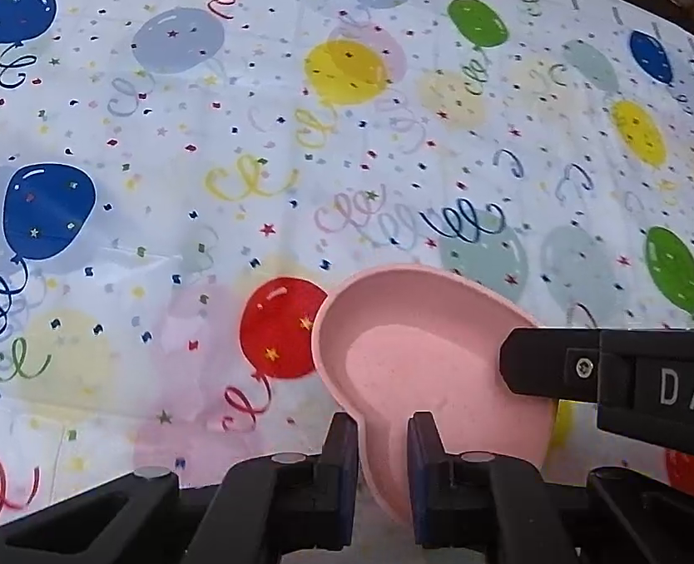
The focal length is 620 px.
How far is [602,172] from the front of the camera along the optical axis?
1.013ft

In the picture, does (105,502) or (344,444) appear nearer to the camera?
(105,502)

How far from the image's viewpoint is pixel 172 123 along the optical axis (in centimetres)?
25.9

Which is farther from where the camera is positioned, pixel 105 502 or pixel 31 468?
pixel 31 468

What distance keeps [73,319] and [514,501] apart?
6.91 inches

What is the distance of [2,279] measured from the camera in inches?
8.22

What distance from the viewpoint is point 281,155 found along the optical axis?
265mm

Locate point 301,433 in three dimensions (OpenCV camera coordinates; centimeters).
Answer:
(-1.6, 5.2, 21.0)

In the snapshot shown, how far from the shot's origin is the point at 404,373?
0.173m

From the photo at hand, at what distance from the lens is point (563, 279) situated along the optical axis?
0.887ft

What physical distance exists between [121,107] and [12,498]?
0.554ft

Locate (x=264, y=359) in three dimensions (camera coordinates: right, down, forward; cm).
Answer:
(-3.0, 2.8, 22.0)

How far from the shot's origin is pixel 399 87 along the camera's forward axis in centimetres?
30.2

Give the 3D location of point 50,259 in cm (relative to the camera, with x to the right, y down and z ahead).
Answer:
(-11.2, -0.9, 21.7)

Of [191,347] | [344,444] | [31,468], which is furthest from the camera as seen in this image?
[191,347]

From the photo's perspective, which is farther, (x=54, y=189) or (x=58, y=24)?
(x=58, y=24)

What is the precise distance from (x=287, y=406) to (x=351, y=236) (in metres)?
0.077

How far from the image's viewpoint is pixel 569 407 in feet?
0.777

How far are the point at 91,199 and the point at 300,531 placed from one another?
0.182 metres

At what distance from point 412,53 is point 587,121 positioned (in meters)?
0.107

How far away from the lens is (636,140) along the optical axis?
33.4 cm

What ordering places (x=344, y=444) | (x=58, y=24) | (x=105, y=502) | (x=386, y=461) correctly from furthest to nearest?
(x=58, y=24), (x=386, y=461), (x=344, y=444), (x=105, y=502)

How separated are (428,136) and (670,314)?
0.147 m
